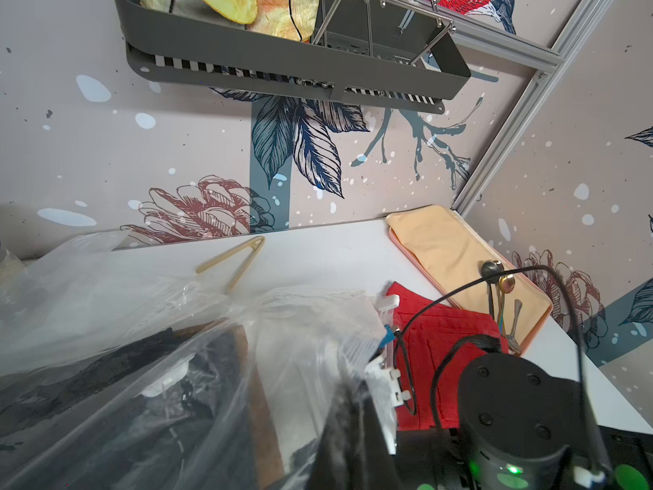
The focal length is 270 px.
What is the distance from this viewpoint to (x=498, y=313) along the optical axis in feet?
1.93

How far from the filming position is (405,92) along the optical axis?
351mm

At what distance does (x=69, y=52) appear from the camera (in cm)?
35.0

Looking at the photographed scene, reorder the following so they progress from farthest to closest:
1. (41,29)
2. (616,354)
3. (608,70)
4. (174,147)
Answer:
(616,354)
(608,70)
(174,147)
(41,29)

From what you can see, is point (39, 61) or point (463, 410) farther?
point (39, 61)

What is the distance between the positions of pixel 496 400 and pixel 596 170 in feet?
2.24

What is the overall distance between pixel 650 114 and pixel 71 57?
93.2cm

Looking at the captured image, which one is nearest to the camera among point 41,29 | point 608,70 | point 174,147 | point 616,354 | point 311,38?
point 311,38

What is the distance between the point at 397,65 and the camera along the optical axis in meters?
0.31

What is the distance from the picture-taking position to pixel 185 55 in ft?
0.81

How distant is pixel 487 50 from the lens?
18.87 inches

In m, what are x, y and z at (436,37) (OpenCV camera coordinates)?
(0.170, -0.300, 0.405)

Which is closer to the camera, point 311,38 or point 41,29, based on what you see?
point 311,38

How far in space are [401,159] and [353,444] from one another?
692 mm

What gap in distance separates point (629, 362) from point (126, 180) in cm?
104.4

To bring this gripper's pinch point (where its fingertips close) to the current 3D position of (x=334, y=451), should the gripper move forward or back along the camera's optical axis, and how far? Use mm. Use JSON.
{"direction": "back", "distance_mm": 29}

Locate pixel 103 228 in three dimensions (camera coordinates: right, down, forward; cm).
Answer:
(-38.0, -2.8, 50.5)

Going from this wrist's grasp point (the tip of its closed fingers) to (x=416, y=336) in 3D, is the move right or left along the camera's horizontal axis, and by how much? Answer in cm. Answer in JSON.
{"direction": "right", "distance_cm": 15.5}

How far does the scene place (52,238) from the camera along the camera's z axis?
0.48 metres

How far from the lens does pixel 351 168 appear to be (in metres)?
0.64

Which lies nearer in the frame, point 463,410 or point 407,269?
point 463,410

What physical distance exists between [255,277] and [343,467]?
0.48 m

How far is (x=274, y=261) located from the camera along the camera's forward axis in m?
0.56

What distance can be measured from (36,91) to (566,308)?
1052 mm

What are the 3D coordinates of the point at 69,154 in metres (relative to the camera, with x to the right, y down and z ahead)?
(-0.363, -0.121, 0.421)

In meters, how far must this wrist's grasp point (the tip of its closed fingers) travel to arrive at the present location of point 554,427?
0.12

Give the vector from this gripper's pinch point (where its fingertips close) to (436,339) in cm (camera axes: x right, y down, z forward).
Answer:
(19.4, 11.3, 39.5)
